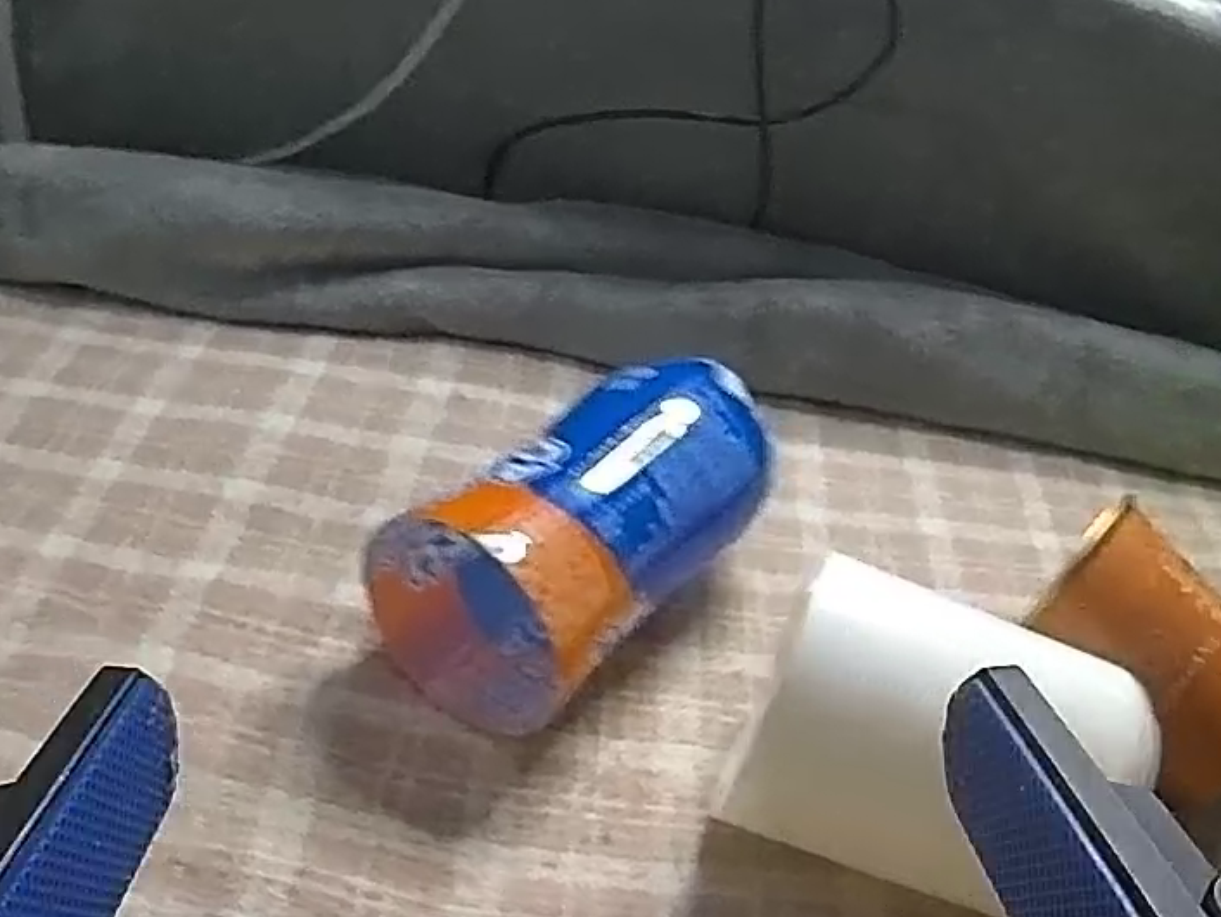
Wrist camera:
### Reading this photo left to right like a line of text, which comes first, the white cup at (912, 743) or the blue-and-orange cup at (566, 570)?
The blue-and-orange cup.

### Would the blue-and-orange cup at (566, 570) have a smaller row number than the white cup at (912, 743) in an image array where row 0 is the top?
Yes.

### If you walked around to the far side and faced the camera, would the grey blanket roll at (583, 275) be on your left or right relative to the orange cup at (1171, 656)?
Right.

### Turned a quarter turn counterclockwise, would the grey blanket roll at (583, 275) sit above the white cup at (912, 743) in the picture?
No.

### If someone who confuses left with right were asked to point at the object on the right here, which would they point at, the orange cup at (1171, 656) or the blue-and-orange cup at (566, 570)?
The blue-and-orange cup.

